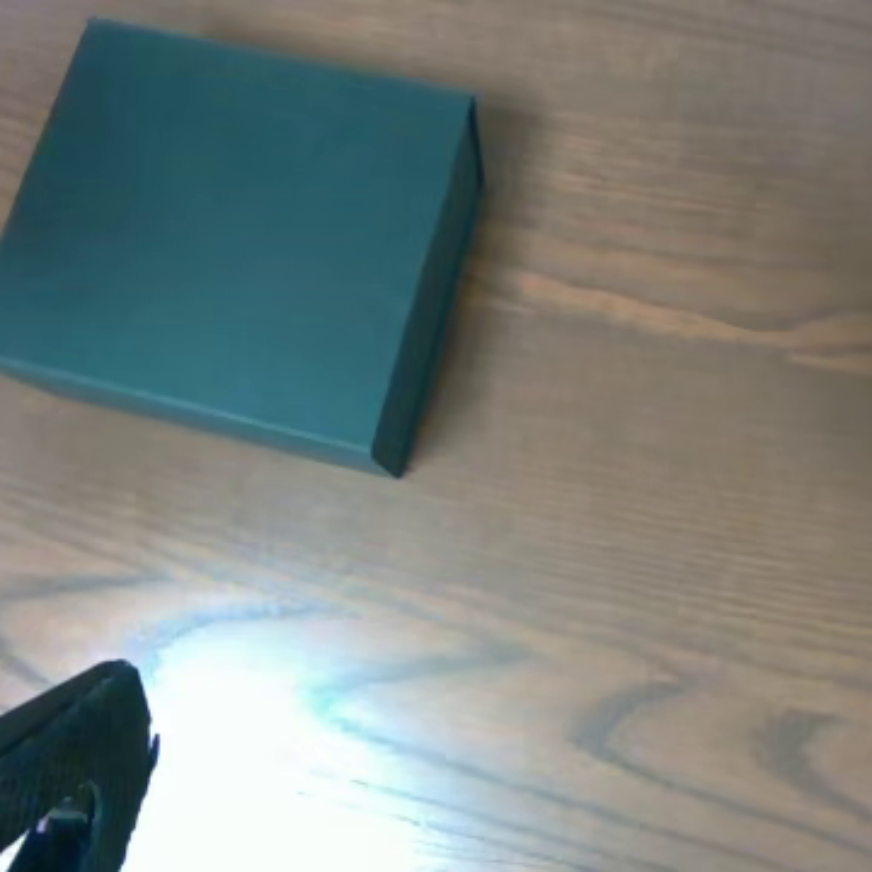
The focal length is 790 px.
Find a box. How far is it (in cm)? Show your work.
Position in the image: (219, 282)
Edges: (181, 421), (272, 54)
Size in the image = sqrt((272 - 181)**2 + (421 - 54)**2) = 378 px
True size ~ 18.4 cm
Distance from the camera = focal length * true size / size in the image = 790 * 18.4 / 378 = 38.5 cm
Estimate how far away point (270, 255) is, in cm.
36.1
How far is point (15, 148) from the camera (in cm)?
47.0
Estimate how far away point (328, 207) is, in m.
0.365
